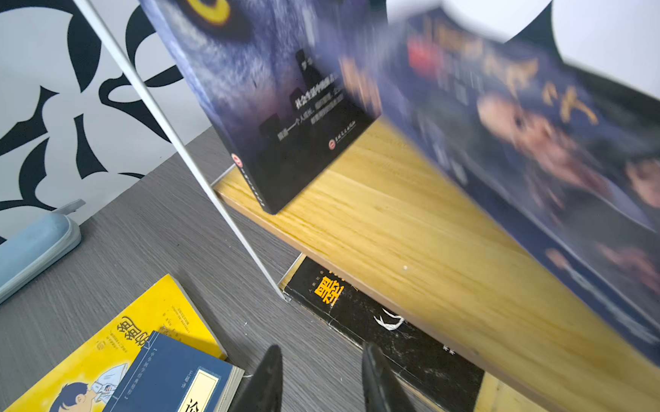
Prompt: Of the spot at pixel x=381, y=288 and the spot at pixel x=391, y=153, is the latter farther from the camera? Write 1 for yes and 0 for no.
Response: 1

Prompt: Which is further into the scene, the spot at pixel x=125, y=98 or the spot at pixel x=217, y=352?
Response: The spot at pixel x=125, y=98

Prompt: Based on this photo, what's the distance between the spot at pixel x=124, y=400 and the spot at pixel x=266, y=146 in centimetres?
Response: 32.3 cm

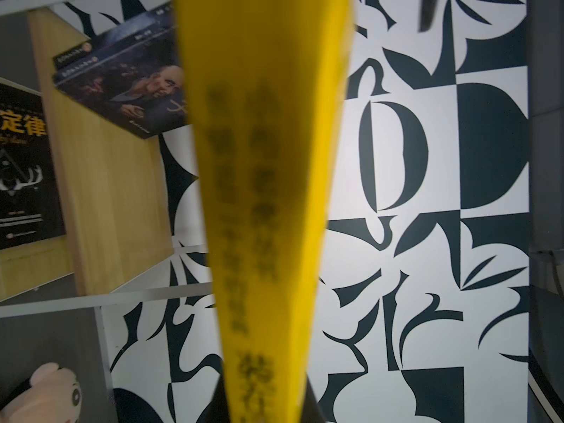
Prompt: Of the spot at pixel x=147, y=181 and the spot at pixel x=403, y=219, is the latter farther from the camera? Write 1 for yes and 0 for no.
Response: 1

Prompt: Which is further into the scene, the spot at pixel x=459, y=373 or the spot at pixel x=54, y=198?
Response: The spot at pixel x=459, y=373

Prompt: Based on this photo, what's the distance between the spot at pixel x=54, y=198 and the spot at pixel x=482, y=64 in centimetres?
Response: 81.8 cm

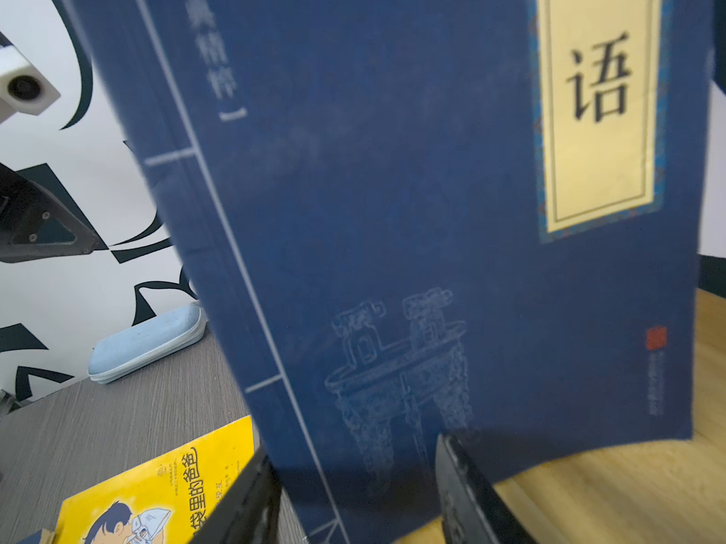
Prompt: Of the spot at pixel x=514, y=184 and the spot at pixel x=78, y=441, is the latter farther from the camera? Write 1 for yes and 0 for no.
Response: 1

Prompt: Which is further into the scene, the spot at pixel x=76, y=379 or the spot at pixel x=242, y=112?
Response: The spot at pixel x=76, y=379

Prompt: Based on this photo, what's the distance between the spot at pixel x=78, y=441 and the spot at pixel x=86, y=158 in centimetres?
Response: 37.4 cm

